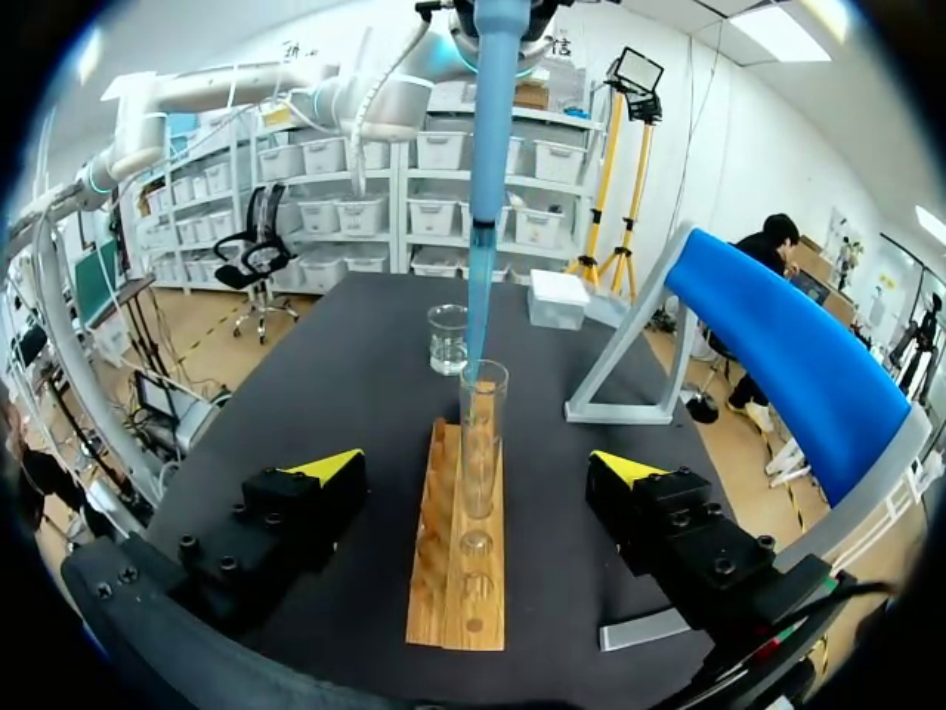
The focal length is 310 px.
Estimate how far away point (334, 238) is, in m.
1.835
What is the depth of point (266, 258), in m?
1.531
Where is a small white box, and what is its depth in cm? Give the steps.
Location: (559, 299)
Endpoints: (527, 296), (587, 305)
Size in the image = √((587 - 527)² + (305 - 296)²) = 61 px
True size ≈ 11.3 cm
Distance from the camera = focal length · true size / size in the image = 310 · 11.3 / 61 = 57.4 cm
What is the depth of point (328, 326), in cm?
52.4
